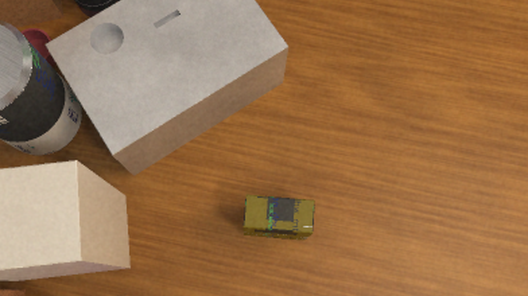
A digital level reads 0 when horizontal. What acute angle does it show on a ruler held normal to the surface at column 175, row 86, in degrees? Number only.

90

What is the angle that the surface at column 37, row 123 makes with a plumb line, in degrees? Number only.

0

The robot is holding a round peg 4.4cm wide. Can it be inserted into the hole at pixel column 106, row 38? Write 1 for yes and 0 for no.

0

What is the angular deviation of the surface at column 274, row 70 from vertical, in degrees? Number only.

0

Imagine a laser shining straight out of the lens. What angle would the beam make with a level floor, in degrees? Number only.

77

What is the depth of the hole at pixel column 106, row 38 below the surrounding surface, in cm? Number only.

1.3

